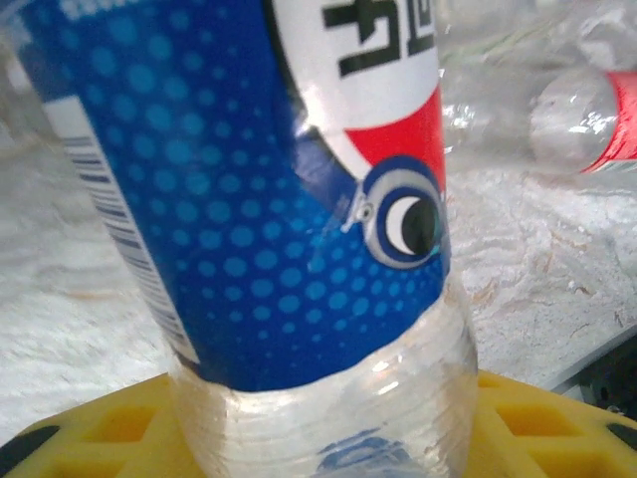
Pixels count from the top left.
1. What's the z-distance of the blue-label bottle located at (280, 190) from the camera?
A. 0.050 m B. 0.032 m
A.
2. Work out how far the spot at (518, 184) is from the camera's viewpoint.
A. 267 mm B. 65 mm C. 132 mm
A.
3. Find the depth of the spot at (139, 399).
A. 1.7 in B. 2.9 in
B.
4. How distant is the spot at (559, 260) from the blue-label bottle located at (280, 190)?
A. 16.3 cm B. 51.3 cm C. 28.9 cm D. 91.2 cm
C.
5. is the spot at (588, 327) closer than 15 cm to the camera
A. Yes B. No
B.
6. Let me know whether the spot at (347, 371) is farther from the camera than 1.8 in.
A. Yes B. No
A.
